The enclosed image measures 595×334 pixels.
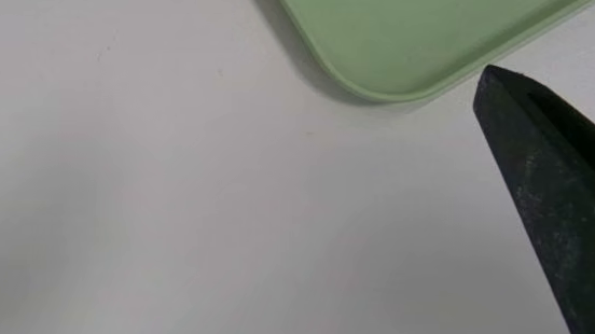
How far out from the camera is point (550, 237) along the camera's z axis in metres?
0.113

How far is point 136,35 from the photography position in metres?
0.288

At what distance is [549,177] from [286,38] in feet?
0.649

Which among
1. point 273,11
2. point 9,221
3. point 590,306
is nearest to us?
point 590,306

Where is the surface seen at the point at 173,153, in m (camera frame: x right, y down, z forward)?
(-0.052, -0.006, 0.286)

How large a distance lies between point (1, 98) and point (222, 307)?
12.7 cm

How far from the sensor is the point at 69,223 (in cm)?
27.8

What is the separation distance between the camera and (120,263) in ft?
0.919

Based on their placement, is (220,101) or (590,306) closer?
(590,306)

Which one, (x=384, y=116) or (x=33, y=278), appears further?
(x=384, y=116)

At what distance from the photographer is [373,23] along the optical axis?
30.0cm

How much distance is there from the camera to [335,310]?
292 mm

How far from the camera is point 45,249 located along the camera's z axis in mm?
276

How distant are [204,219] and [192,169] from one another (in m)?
0.021

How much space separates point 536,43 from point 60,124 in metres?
0.202

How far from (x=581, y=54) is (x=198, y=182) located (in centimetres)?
16.8

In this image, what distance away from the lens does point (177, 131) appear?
287 mm

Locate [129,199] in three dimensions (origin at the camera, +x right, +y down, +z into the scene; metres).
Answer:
(-0.070, 0.014, 0.283)

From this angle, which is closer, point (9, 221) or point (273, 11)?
point (9, 221)

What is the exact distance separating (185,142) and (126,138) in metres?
0.025

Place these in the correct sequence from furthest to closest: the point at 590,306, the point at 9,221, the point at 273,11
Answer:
the point at 273,11, the point at 9,221, the point at 590,306

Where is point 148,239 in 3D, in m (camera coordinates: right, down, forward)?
(-0.062, 0.030, 0.283)

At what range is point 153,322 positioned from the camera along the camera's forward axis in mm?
281
